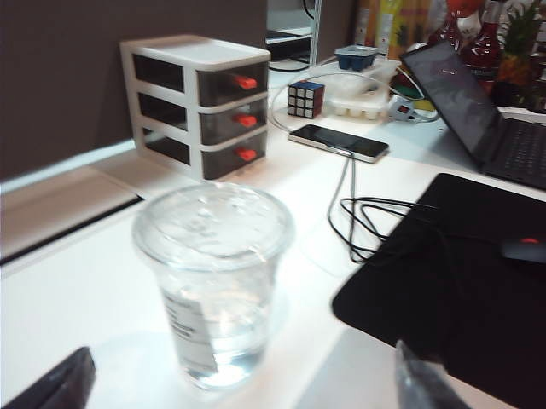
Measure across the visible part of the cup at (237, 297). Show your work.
Physical size ≈ 13.6 cm
Opposite edges: (195, 185), (261, 359)
Size in the image = √((261 - 195)² + (359 - 185)²) = 186 px
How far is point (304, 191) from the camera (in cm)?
52.1
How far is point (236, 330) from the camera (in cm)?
23.6
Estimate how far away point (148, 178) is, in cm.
52.6
